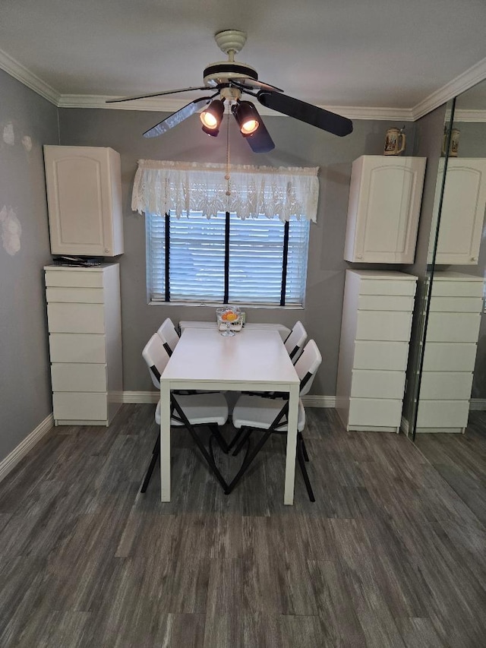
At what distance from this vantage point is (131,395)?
3.80 meters

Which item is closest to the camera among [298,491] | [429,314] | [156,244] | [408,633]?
[408,633]

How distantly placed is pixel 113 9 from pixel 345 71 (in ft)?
4.50

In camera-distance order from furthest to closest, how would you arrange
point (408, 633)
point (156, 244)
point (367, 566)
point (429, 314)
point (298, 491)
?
point (156, 244), point (429, 314), point (298, 491), point (367, 566), point (408, 633)

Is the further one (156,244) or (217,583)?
(156,244)

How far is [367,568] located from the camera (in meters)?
2.00

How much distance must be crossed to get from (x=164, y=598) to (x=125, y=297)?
2387mm

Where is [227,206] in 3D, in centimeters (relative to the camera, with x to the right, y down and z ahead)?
(-13, -97, 344)

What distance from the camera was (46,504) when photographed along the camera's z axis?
238cm

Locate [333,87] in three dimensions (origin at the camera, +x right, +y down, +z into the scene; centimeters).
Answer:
(62, -160, 285)

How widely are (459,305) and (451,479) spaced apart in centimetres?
115

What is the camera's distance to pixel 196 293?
374cm

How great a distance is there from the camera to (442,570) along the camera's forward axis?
2002 mm

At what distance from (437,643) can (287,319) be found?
2.45 meters

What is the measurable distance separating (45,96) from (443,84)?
8.98 feet

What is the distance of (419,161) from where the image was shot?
10.2 ft

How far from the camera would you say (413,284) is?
10.3 feet

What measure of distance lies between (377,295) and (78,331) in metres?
2.27

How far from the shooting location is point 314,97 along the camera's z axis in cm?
309

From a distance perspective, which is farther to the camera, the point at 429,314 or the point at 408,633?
the point at 429,314

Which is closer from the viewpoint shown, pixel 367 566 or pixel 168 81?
pixel 367 566

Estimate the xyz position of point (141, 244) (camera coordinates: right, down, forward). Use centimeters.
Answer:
(-85, -67, 354)

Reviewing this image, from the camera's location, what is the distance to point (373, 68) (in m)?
2.47
